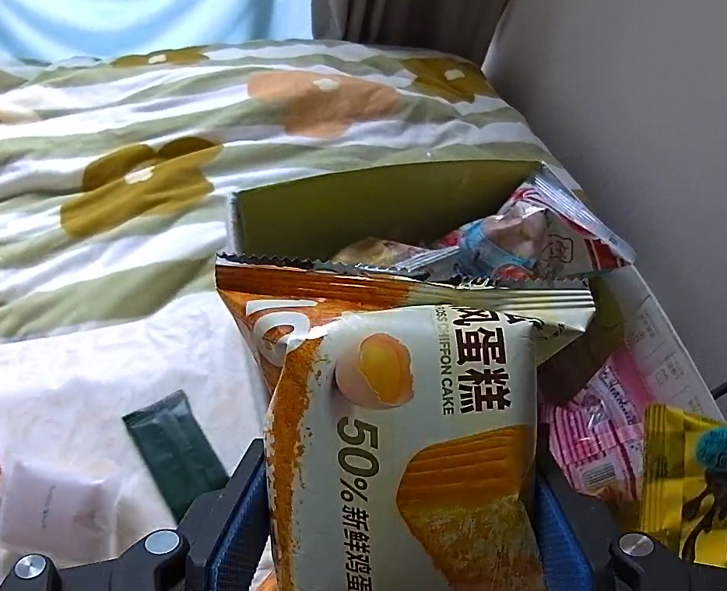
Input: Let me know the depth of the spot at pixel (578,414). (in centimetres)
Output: 28.4 centimeters.
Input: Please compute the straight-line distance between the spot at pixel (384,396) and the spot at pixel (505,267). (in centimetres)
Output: 22.9 centimeters.
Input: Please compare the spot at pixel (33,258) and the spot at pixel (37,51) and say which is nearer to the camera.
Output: The spot at pixel (33,258).
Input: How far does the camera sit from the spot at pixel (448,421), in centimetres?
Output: 9.4 centimeters.
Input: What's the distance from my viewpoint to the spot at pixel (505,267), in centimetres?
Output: 30.4 centimeters.
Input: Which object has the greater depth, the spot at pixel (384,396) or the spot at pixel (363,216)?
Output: The spot at pixel (363,216).
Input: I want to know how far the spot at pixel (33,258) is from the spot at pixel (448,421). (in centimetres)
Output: 73.8 centimeters.
